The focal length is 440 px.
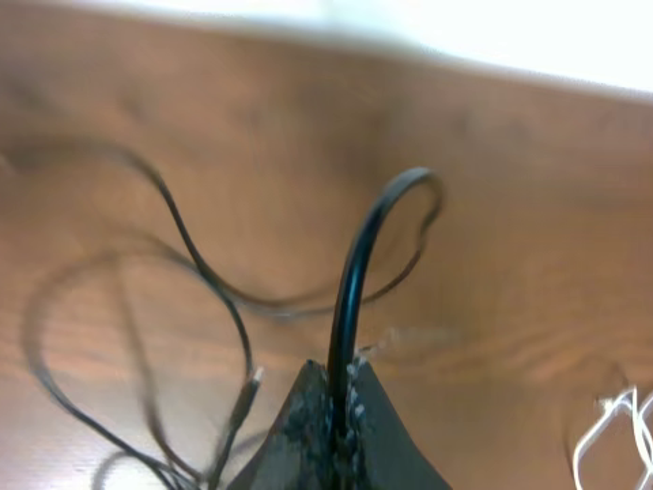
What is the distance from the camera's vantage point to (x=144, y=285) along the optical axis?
39.3cm

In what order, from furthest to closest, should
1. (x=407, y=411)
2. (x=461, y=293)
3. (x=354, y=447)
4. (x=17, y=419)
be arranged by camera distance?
1. (x=461, y=293)
2. (x=407, y=411)
3. (x=17, y=419)
4. (x=354, y=447)

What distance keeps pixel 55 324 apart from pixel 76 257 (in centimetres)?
5.9

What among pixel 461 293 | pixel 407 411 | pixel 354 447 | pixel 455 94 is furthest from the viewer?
pixel 455 94

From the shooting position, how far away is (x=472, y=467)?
42.8 cm

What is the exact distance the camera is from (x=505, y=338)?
1.502 feet

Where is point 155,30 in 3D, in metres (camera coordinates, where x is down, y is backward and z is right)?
(-0.211, -0.432, -0.168)

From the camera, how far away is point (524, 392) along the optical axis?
0.452 m

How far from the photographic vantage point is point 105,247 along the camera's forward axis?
0.391m

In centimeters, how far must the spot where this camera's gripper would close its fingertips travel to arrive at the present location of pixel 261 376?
32.3

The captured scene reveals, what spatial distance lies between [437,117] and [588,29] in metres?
0.173

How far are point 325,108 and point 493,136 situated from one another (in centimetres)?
19.4

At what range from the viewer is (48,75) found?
0.404m

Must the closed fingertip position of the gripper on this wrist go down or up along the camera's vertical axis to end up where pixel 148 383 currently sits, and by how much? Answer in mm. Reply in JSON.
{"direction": "down", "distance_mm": 85}

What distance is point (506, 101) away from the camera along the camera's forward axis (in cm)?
50.7

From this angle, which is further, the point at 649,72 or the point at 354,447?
the point at 649,72

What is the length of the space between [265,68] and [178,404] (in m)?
0.333

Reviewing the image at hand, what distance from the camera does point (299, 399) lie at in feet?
0.264

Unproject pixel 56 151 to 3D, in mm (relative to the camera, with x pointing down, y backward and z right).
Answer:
(-84, -395, -243)

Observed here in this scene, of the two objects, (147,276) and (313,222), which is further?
(313,222)

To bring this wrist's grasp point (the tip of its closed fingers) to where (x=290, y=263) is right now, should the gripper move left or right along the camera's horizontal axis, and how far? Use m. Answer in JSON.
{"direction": "left", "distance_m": 0.035}

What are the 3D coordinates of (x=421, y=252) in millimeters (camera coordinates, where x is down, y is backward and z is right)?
(8, -454, 97)

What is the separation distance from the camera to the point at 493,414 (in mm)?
441

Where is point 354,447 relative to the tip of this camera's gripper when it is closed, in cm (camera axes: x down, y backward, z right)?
(-0.5, 3.0, 0.4)

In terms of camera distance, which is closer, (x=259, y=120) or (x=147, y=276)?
(x=147, y=276)

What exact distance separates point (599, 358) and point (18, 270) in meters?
0.579

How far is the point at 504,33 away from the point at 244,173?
0.307 meters
